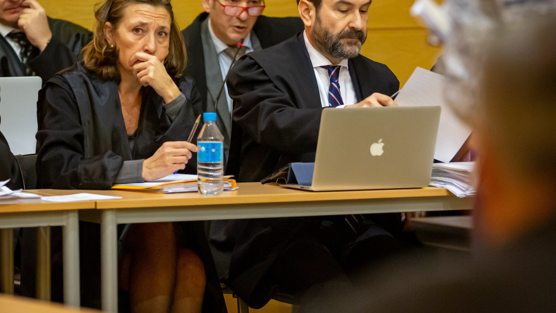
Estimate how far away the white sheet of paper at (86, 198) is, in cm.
700.2
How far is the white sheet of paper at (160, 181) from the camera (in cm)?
731.5
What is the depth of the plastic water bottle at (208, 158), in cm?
710.1
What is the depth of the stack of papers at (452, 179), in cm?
714.5
